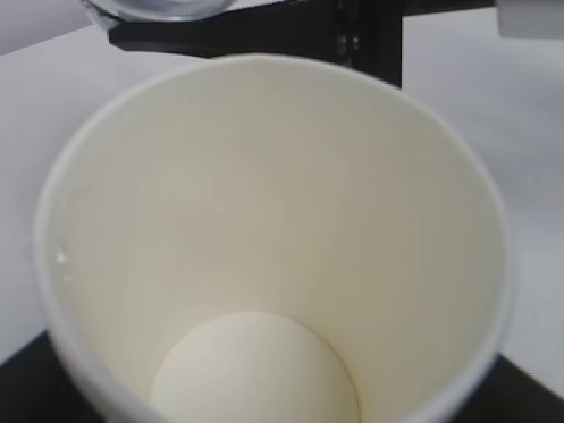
* **the surface at (x=31, y=183) camera range:** 29.1 cm.
* **measured depth of the surface at (x=58, y=69):** 36.9 cm.
* **dist the surface at (x=31, y=183) to the surface at (x=530, y=151):** 28.4 cm.
* **distance between the surface at (x=58, y=69) and the surface at (x=536, y=130):** 31.3 cm.
